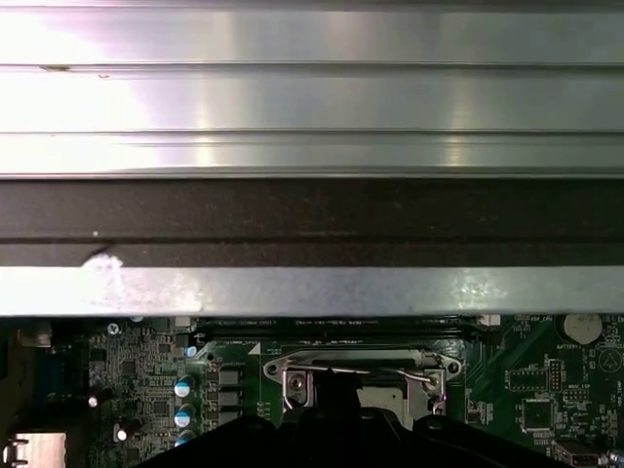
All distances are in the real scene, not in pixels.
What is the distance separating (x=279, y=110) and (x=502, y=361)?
18.5 cm

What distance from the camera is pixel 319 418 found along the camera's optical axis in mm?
108

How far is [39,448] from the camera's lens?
0.169 m

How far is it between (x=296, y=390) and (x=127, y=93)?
0.192m

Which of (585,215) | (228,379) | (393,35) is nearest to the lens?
(585,215)

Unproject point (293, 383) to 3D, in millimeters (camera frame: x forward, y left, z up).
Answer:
(196, 9, -74)

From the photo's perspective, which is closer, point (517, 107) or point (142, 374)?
point (142, 374)

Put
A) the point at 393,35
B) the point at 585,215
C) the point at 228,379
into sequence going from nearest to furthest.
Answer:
the point at 585,215 < the point at 228,379 < the point at 393,35

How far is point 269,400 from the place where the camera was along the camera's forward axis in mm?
200

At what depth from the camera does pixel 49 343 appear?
0.174m

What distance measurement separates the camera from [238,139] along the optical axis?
0.225 meters

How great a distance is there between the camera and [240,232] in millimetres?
51

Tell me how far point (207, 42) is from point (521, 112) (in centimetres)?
18.7

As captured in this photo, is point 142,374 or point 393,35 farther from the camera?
point 393,35

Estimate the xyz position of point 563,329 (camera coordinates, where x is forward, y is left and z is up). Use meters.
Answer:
(0.199, -0.131, -0.047)

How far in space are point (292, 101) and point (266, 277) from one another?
19.1 centimetres

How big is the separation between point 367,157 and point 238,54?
0.311 feet

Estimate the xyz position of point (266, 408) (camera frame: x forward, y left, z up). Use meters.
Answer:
(0.200, 0.024, -0.088)

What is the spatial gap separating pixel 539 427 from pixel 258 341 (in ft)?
0.509

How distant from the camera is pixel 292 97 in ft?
0.732

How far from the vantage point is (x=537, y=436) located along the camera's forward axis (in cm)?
20.2

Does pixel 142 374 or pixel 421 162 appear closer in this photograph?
pixel 142 374

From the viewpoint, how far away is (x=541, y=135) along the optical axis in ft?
0.736
